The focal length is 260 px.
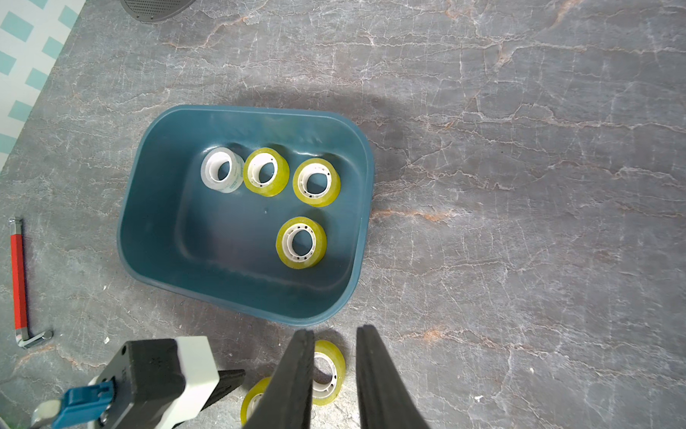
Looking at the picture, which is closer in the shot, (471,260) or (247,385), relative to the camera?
(471,260)

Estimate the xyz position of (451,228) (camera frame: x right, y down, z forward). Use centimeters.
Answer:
(10.3, 1.1, 24.7)

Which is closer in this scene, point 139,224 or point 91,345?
point 139,224

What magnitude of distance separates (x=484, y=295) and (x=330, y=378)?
0.159 m

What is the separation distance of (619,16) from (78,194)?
66.4cm

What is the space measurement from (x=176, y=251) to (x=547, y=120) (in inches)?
16.04

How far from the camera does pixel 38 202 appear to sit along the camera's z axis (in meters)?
0.368

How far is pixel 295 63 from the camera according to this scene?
0.307 m

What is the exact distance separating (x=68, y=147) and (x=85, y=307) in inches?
9.00

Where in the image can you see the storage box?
(247,112)

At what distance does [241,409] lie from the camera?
10.42 inches

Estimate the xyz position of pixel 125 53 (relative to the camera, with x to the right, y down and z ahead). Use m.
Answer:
(-0.335, -0.232, 0.374)

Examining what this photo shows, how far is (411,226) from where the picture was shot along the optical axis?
25.4cm

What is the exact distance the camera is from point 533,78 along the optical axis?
0.248m

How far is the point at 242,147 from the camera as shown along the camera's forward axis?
0.303 meters

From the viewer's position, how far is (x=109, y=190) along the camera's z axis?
1.125 feet

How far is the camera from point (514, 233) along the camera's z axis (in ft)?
0.772

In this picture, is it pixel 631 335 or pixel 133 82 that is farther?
pixel 133 82
